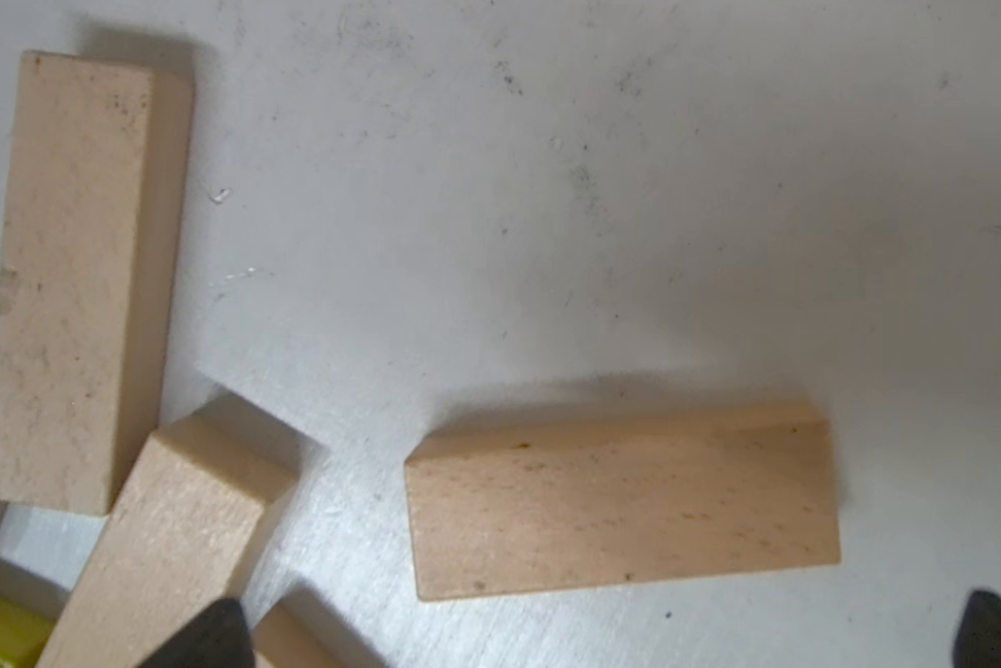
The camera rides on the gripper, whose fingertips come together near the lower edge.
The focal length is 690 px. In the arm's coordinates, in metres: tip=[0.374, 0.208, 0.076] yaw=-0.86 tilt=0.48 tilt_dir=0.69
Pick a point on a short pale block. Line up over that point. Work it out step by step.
Short pale block: pixel (619, 498)
Spot straight below the gripper: (582, 502)
Offset right in the picture ~ 0.008 m
Offset up in the picture ~ 0.001 m
Picture right, in the arm's axes = (cos(yaw), sin(yaw)) = (cos(-0.86), sin(-0.86)) = (0.652, -0.758)
Picture up, in the arm's axes = (-sin(yaw), cos(yaw)) = (0.758, 0.652)
Move = offset right * picture right + offset up * picture up = 0.008 * (0.652, -0.758) + 0.001 * (0.758, 0.652) = (0.006, -0.005) m
Goal = tip + move = (0.374, 0.208) + (0.006, -0.005) = (0.380, 0.203) m
Length of the move = sqrt(0.006**2 + (-0.005)**2) = 0.008 m
Lined up before moving (within 0.02 m)? 0.008 < 0.02, so yes
